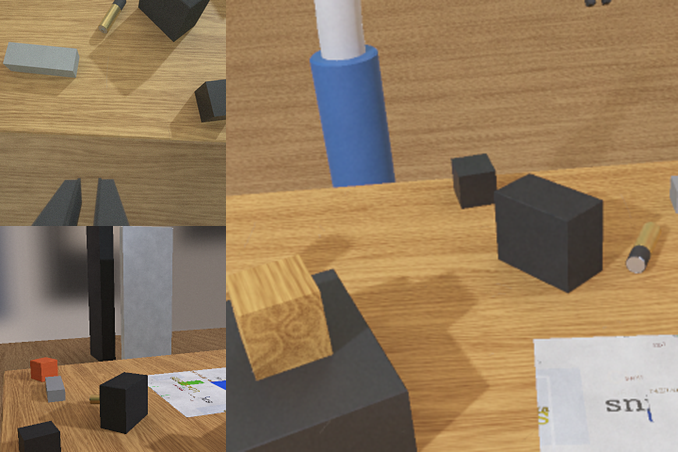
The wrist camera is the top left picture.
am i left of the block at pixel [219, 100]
yes

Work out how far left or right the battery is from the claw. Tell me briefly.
1.0 cm right or so.

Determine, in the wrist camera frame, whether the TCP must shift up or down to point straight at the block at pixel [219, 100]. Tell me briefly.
It's up.

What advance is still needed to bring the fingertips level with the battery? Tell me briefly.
19.1 cm from the fingertips.

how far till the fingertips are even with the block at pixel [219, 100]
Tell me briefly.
About 12.4 cm.

